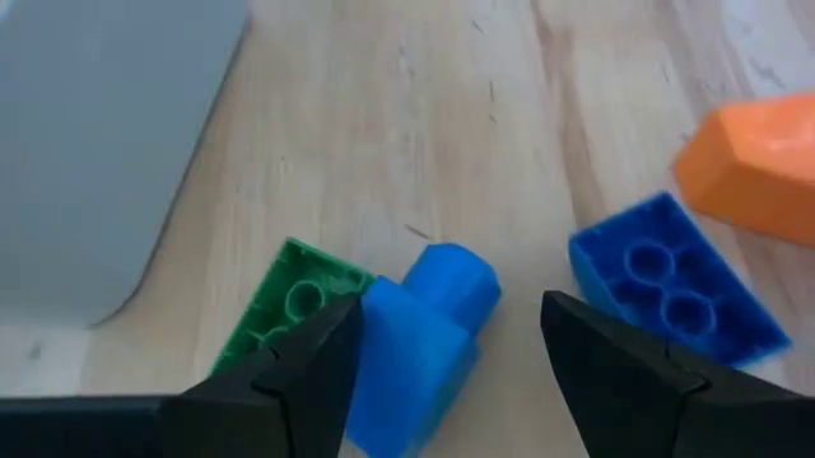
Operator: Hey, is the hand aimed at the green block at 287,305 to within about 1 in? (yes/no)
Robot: No.
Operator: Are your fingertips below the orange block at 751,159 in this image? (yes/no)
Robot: Yes.
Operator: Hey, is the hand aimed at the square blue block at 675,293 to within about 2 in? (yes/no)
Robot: No.
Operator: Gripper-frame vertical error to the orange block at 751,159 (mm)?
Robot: 37 mm up.
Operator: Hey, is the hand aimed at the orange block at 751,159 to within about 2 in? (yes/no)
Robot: No.
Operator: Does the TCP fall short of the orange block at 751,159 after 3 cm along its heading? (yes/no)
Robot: No.
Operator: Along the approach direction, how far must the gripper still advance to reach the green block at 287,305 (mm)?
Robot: 16 mm.
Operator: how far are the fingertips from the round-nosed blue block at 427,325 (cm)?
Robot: 0.8 cm.
